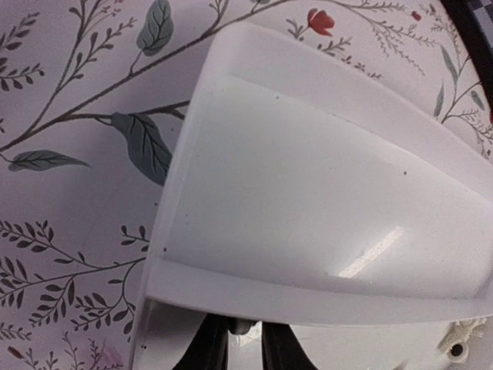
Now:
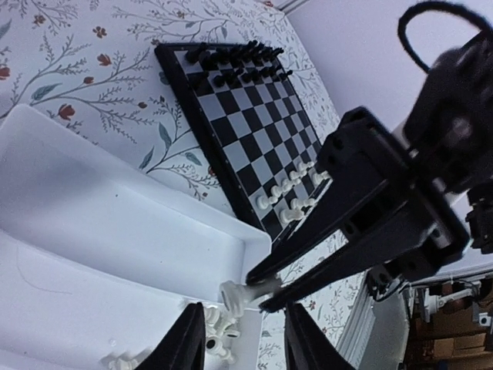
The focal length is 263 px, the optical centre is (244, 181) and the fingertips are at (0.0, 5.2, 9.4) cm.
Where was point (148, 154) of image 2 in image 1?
[439, 93]
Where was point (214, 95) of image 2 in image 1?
[483, 8]
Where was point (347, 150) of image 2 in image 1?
out of view
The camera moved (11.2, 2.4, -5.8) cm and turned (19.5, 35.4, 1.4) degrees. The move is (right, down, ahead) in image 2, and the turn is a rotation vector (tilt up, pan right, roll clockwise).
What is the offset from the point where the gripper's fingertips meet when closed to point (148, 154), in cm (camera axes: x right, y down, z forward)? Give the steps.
Match in image 1: (439, 93)
Lens distortion: too large to triangulate
Depth by eye ~ 23.8 cm
Right of the camera ~ -9.2 cm
Down from the camera ~ -2.5 cm
Offset = (right, down, depth) - fingertips = (-9.2, -2.5, 23.8) - (0.0, 5.2, 9.4) = (-9.2, -7.7, 14.4) cm
Would the fingertips close on that exact spot? no
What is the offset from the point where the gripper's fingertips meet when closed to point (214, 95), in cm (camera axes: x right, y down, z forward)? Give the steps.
Match in image 1: (483, 8)
Lens distortion: too large to triangulate
Depth by eye ~ 30.5 cm
Right of the camera ~ -3.6 cm
Down from the camera ~ -10.4 cm
Offset = (right, down, depth) - fingertips = (-3.6, -10.4, 30.5) - (0.0, 5.2, 9.4) = (-3.6, -15.6, 21.1) cm
Would the fingertips close on that exact spot? no
